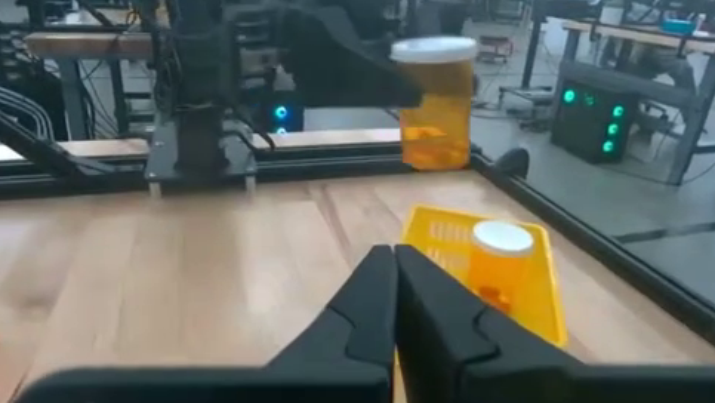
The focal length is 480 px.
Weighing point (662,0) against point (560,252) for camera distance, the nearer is point (560,252).
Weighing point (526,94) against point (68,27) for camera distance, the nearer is point (68,27).
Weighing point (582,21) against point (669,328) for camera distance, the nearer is point (669,328).
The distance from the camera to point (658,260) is 2.26 metres.
